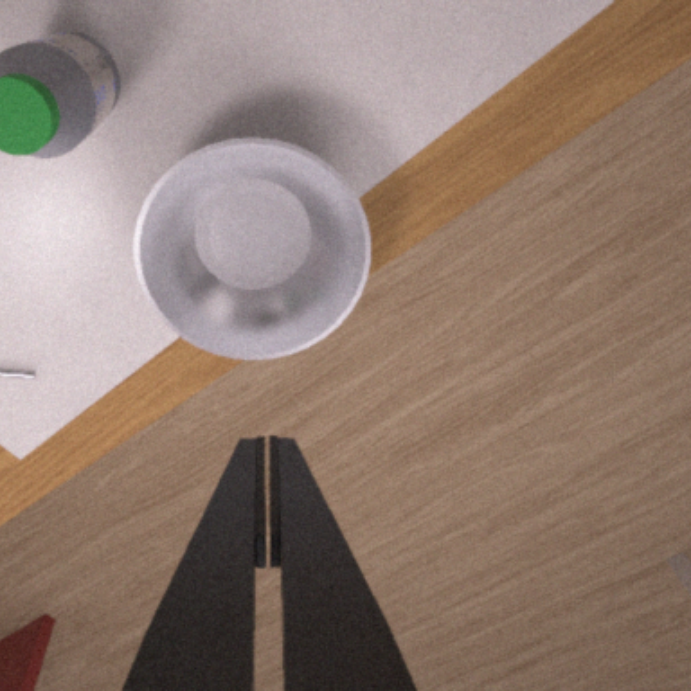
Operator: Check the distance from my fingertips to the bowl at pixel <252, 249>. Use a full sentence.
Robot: The gap from the gripper tips to the bowl is around 276 millimeters.
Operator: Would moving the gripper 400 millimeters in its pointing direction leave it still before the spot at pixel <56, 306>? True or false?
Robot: false
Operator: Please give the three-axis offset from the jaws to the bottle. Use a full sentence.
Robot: Relative to the jaws and in their own frame, the bottle is 87 millimeters left, 37 millimeters up and 175 millimeters forward.
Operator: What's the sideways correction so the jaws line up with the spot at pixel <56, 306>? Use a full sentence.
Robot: The off-center distance of the spot at pixel <56, 306> from the gripper centerline is 134 millimeters left.
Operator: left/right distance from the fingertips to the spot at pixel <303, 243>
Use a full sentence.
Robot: The TCP must translate sideways to align with the spot at pixel <303, 243>, by 23 millimeters right.
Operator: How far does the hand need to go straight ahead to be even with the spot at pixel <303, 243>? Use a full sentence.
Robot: Looking down the gripper's axis, the fingertips are behind the spot at pixel <303, 243> by 268 millimeters.
